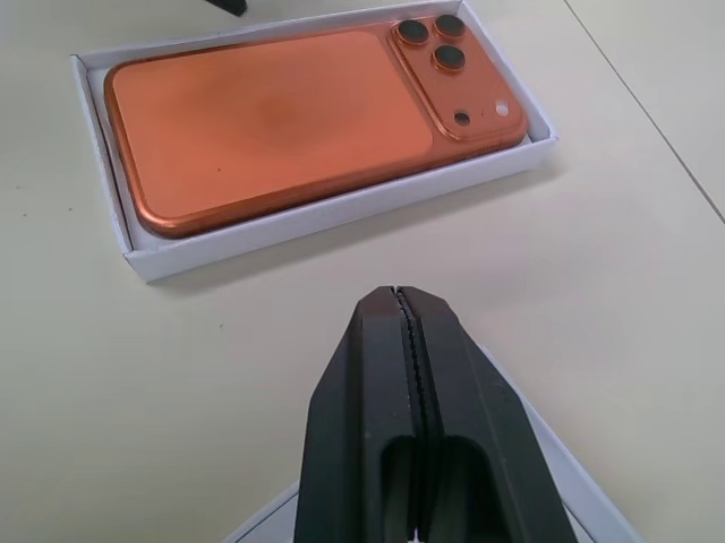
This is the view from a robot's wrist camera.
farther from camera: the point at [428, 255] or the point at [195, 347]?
the point at [428, 255]

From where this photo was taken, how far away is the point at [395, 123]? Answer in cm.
19.5 centimetres

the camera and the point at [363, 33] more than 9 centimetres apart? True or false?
true

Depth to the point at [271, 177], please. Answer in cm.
17.2 centimetres

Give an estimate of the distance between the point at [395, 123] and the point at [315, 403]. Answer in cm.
15.3 centimetres

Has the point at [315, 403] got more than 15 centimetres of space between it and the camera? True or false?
false

